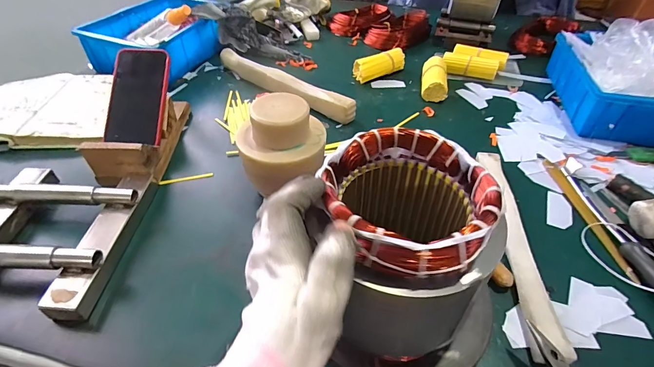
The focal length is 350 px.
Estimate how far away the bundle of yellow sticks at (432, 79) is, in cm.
70.3
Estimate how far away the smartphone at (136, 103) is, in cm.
53.4
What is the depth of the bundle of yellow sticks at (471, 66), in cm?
72.8
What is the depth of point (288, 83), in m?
0.660
